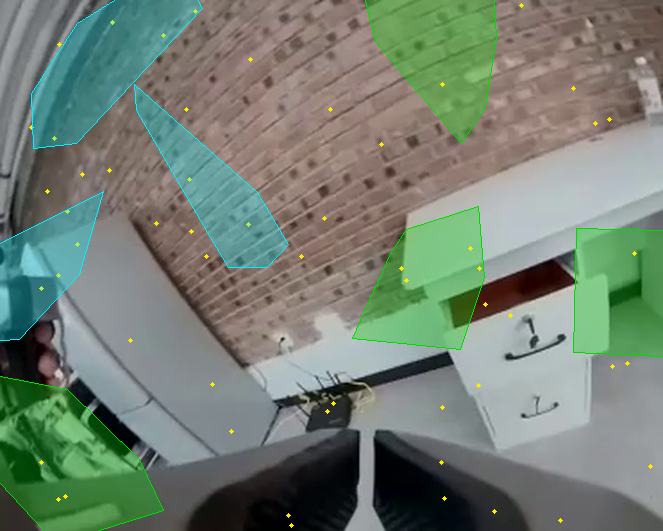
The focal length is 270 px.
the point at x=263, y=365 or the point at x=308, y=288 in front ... The point at x=308, y=288.
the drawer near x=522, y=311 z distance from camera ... 0.38 m.
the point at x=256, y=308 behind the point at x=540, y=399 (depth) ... 0.83 m.
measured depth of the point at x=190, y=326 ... 1.37 m.
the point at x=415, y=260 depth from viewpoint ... 0.56 m.
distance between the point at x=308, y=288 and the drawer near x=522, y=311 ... 0.98 m.
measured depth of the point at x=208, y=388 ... 1.28 m.
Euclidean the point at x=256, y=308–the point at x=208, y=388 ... 0.50 m.
